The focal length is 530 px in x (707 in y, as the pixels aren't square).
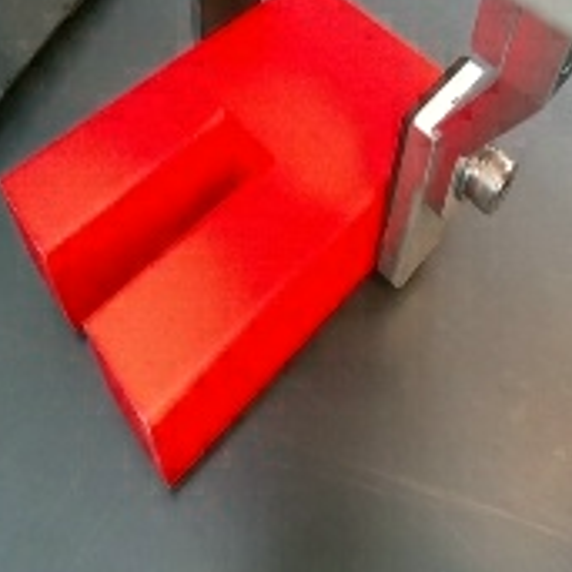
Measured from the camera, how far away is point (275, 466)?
0.118 m

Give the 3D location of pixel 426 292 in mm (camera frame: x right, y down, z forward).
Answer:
(37, 1, 140)

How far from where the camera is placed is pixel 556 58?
97mm

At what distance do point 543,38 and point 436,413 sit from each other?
64mm

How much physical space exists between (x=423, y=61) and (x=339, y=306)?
6.2 cm

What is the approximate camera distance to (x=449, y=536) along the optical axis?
111 millimetres

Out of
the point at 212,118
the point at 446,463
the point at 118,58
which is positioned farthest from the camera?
the point at 118,58

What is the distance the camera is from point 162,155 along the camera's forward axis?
5.22 inches

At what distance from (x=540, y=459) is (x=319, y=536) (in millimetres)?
52

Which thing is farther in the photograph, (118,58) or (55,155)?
(118,58)

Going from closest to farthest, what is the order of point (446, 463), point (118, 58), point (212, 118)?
point (446, 463)
point (212, 118)
point (118, 58)

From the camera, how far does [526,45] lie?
0.330 feet

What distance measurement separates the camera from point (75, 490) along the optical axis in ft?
0.375

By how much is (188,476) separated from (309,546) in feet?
0.093

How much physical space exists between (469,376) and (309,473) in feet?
0.143

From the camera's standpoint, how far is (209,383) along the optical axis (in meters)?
0.109

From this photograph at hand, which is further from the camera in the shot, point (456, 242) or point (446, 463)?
point (456, 242)

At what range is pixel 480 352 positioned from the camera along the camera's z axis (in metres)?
0.132

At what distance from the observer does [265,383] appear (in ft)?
0.415

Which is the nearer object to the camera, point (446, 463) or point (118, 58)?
point (446, 463)

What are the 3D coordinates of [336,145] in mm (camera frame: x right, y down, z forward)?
(13, -27, 136)

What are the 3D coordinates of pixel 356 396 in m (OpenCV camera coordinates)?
(0.017, 0.020, 0.126)
